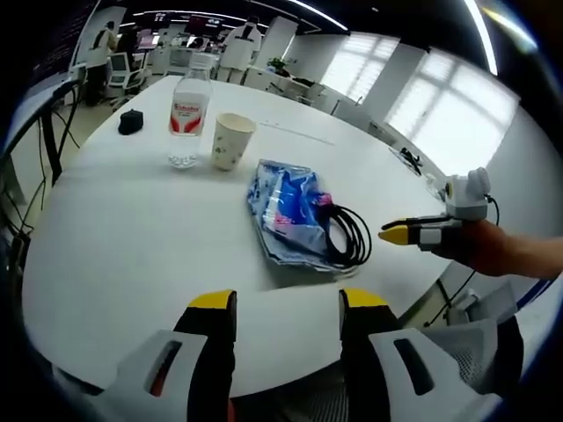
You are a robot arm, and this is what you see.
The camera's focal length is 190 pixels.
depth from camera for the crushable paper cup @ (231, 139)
About 25.3 cm from the camera.
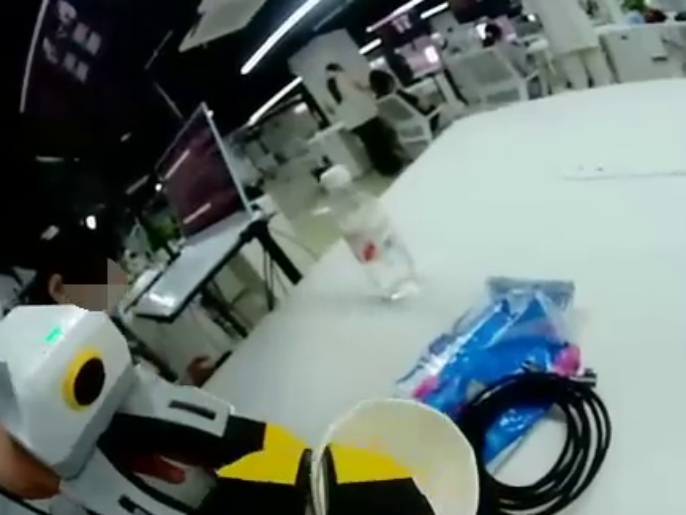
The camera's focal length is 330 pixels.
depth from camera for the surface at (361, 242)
About 38.9 cm from the camera.
